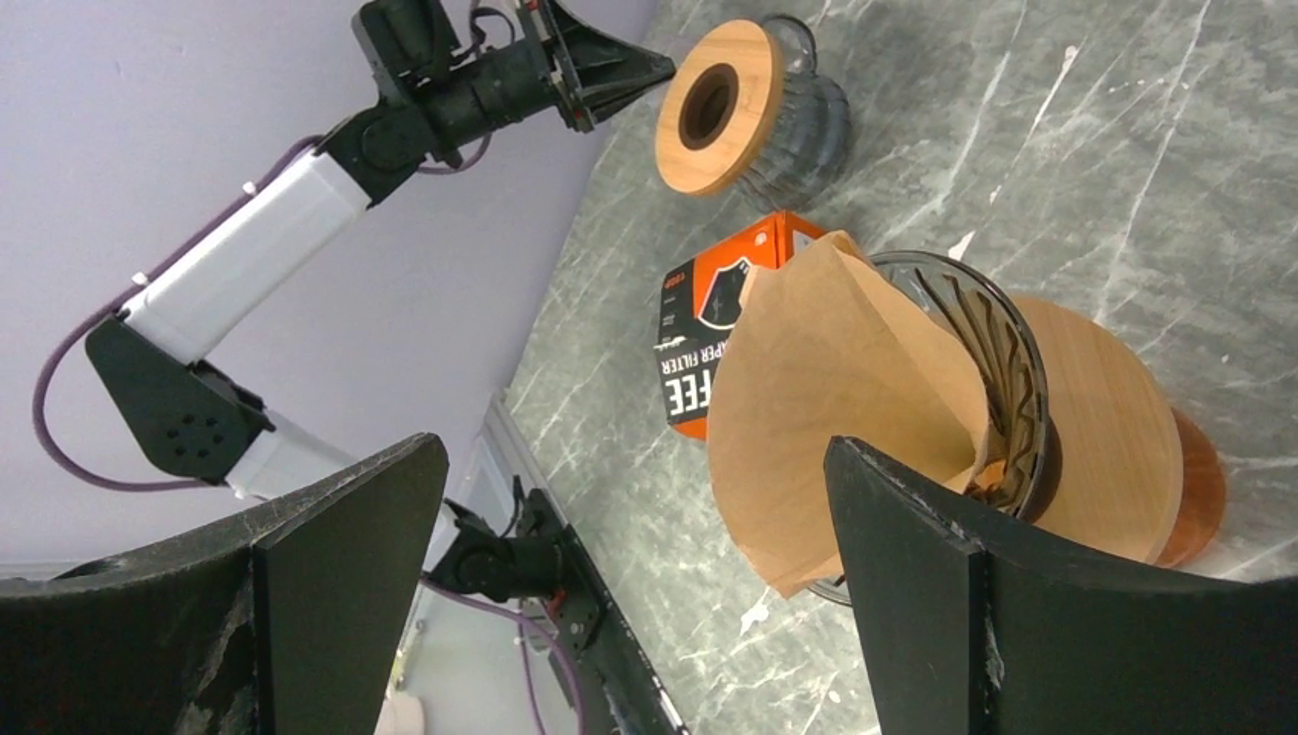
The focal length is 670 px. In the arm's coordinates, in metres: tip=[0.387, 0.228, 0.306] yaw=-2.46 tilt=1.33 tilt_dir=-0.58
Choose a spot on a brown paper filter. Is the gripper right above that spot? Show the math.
Brown paper filter: pixel (841, 363)
Spot straight below the gripper: (1129, 515)
Offset right in the picture ~ -0.021 m
Offset up in the picture ~ 0.047 m
Picture right, in the arm's axes = (cos(yaw), sin(yaw)) = (cos(-2.46), sin(-2.46)) = (-0.777, -0.630)
Picture up, in the arm's axes = (-sin(yaw), cos(yaw)) = (0.630, -0.777)
Move = offset right * picture right + offset up * picture up = -0.021 * (-0.777, -0.630) + 0.047 * (0.630, -0.777) = (0.046, -0.023) m
Target = tip + move = (0.387, 0.228) + (0.046, -0.023) = (0.433, 0.205) m
Distance to move = sqrt(0.046**2 + (-0.023)**2) = 0.051 m
Lined up (within 0.02 m)? 0.051 >= 0.02, so no
